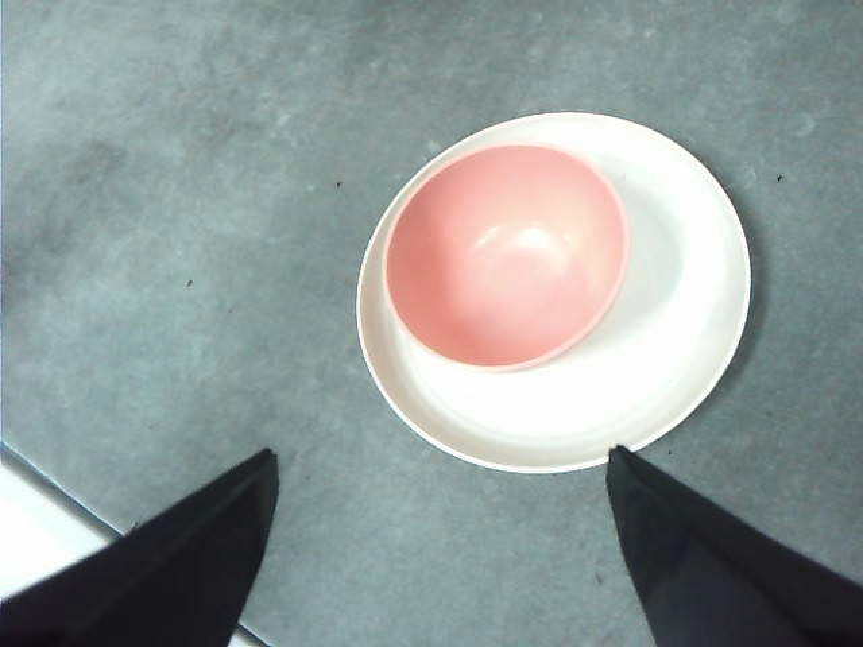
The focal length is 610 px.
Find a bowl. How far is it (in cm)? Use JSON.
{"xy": [507, 248], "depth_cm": 35.4}
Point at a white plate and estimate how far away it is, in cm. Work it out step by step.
Position in the image: (661, 349)
Endpoints: (358, 293), (749, 293)
Span in pixels = 749 - 358 = 391 px
True span ≈ 20.3 cm
Distance from the camera = focal length * true span / span in pixels = 610 * 20.3 / 391 = 31.7 cm
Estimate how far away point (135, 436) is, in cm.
38.5
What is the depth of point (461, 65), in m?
0.41
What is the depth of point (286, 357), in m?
0.37
